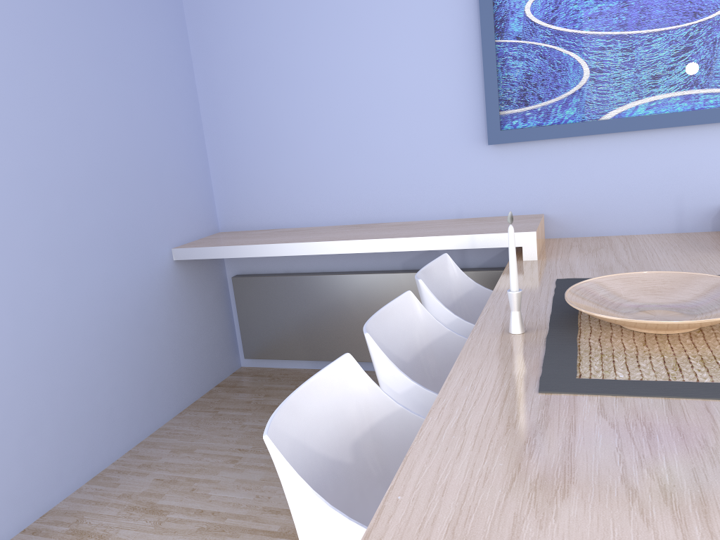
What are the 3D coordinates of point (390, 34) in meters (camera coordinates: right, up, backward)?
(0.15, 1.15, -3.04)

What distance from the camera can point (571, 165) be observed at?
2.91 m

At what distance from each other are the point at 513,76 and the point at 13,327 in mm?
2331

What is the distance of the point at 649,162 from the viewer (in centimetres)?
279

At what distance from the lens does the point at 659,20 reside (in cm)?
259

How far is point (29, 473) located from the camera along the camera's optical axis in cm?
239

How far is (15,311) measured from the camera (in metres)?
2.35

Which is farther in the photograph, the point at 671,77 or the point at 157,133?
the point at 157,133

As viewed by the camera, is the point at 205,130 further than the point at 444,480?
Yes

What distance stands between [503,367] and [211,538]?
4.21 feet

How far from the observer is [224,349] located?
3.66 meters

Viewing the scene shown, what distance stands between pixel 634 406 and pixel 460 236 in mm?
1490

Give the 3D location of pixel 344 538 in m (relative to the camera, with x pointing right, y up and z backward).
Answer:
(-0.03, -0.49, -1.15)

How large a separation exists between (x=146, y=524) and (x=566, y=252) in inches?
78.6

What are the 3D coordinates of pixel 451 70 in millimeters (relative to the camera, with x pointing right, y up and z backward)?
(439, 954, -2985)

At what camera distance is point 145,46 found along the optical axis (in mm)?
3083

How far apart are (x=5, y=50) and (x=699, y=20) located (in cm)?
273

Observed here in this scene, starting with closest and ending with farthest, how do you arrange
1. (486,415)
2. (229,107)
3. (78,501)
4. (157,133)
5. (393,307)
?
(486,415) → (393,307) → (78,501) → (157,133) → (229,107)

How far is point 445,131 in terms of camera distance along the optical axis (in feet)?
10.1

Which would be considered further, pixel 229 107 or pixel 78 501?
pixel 229 107

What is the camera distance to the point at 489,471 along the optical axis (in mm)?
1097

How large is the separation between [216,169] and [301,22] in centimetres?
94

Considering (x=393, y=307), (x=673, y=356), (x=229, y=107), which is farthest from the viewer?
(x=229, y=107)
